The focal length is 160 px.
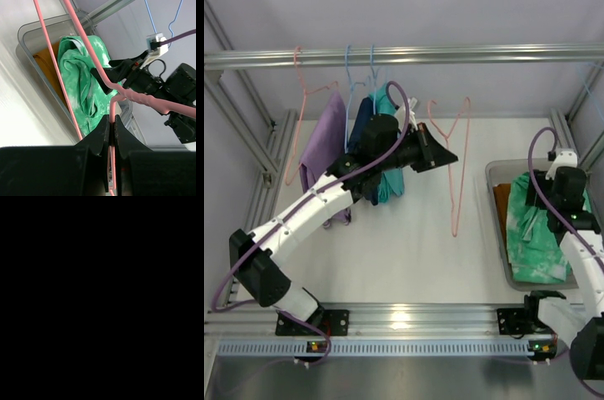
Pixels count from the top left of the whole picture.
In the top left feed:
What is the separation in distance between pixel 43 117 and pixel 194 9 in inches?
21.41

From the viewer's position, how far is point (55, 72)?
449 mm

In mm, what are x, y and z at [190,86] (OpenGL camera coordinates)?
(174, 22, -285)

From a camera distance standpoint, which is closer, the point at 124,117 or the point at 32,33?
the point at 32,33

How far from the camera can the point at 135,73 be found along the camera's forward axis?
0.34 meters

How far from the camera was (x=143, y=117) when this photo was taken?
80.0 cm

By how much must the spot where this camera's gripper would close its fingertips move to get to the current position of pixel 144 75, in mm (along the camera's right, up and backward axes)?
(90, 71, -201)

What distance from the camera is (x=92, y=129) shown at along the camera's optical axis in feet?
1.64

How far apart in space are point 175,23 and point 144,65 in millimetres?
263

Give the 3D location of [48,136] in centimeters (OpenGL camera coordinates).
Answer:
(-13.9, -11.0, -46.5)

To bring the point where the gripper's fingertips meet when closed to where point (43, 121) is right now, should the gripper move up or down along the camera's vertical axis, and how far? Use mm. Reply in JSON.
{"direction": "down", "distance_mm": 47}

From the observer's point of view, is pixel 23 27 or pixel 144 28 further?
pixel 144 28

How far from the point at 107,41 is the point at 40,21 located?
288mm

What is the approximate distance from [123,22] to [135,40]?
0.08 m

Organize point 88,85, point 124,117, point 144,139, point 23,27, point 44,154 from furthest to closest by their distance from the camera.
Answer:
point 144,139
point 124,117
point 88,85
point 23,27
point 44,154

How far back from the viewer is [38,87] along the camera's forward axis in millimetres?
467

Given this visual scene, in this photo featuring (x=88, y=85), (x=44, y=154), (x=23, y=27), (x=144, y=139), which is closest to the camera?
(x=44, y=154)

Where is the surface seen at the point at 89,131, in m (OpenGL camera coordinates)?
(-0.026, -0.103, -0.492)

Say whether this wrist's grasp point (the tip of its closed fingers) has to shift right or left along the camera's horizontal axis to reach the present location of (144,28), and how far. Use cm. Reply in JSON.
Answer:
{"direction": "right", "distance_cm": 14.8}

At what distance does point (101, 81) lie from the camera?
0.39 meters

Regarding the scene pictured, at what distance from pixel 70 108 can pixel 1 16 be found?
11.78 inches

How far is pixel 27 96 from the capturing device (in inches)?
17.36

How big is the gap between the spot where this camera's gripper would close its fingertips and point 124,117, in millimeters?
618

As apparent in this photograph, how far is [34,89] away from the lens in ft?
1.51

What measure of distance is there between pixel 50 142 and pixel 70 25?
41.0 cm

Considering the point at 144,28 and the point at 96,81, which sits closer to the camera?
the point at 96,81

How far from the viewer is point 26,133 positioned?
1.384 feet
